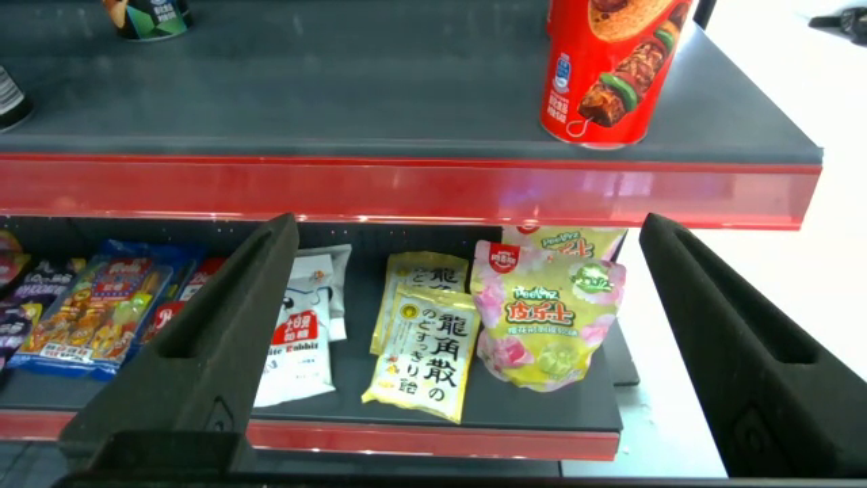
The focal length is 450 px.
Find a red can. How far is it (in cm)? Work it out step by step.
Pixel: (615, 35)
Opposite edges: (549, 65), (665, 75)
Apparent size = sqrt((665 - 549)**2 + (75 - 65)**2) = 116 px
True size ~ 6.1 cm
Depth = focal length * true size / apparent size = 450 * 6.1 / 116 = 23.7 cm
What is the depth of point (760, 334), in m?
0.09
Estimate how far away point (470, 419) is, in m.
0.58
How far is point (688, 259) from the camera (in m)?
0.10
